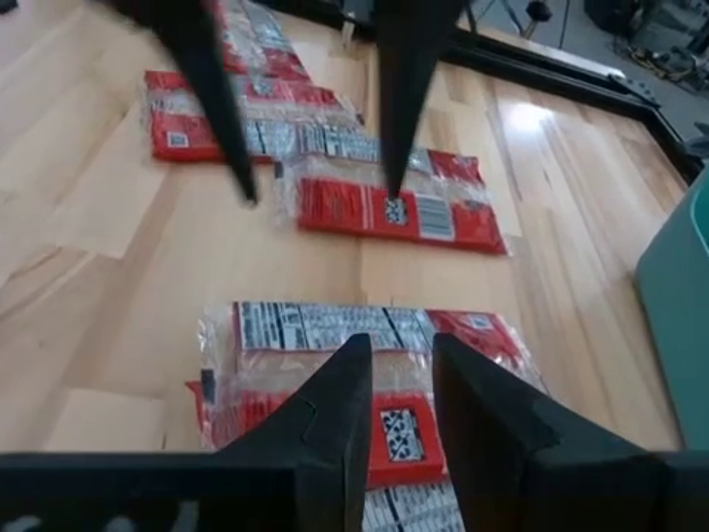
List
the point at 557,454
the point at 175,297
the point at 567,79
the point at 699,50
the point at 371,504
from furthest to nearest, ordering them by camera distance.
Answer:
the point at 699,50 → the point at 567,79 → the point at 175,297 → the point at 371,504 → the point at 557,454

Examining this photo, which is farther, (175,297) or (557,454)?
(175,297)

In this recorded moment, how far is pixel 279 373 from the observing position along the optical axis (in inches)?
8.33

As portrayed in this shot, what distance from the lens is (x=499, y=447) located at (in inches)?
2.72

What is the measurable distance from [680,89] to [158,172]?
13.609 feet

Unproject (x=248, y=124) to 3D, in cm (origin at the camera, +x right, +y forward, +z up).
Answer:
(-8.0, 36.5, 10.7)

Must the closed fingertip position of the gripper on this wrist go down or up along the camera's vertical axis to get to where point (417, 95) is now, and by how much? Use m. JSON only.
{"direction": "up", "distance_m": 0.075}

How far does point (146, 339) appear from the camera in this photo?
23.8 cm

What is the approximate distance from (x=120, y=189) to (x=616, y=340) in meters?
0.348

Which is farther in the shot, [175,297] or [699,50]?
[699,50]

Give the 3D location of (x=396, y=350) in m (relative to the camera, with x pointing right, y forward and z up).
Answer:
(0.021, 0.236, -0.042)

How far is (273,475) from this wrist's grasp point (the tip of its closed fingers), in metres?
0.076

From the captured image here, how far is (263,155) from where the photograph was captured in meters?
0.349

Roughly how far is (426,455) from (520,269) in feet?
0.645

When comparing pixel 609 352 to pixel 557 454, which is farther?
pixel 609 352

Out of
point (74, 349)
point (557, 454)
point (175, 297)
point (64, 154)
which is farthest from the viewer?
point (64, 154)

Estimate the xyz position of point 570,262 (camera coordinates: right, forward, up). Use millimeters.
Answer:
(174, 381, 3)

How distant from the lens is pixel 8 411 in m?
0.199

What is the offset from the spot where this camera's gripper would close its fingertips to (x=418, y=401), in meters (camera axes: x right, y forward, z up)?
(0.017, 0.110, -0.043)

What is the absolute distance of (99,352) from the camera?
0.743 ft

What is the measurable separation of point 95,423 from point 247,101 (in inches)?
10.63

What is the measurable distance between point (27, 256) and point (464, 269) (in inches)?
10.40

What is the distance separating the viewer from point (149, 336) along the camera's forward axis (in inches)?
9.41

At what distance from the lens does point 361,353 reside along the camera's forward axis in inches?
3.67

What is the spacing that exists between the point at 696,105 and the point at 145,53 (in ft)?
12.901

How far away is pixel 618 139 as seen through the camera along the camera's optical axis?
57.7 centimetres

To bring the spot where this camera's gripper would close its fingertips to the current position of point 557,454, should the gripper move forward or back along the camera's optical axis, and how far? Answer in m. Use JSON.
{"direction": "back", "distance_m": 0.052}
